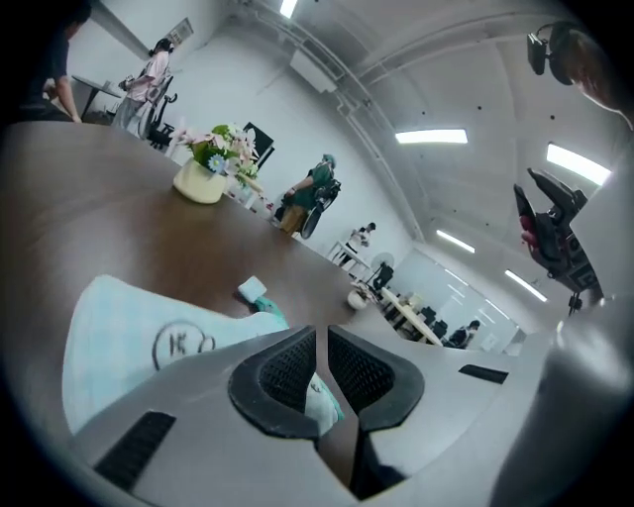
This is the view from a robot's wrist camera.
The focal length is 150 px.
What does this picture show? It shows a wide-angle view from a gripper above a brown table with a cloth and flowers, in a bright indoor workspace with people in the background.
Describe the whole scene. A gripper with dark, textured fingers is held over a brown table with a light blue checked cloth on it and a pale vase of flowers further back. Behind the table is a large white room with bright ceiling lights, where several people are standing or sitting near desks. Part of another dark mechanical device shows on the right.
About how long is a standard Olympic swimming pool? 50 metres
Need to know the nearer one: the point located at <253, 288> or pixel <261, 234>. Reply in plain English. The point located at <253, 288>, I think.
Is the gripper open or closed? Nearly closed, with a narrow gap
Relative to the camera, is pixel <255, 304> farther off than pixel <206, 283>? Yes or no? yes
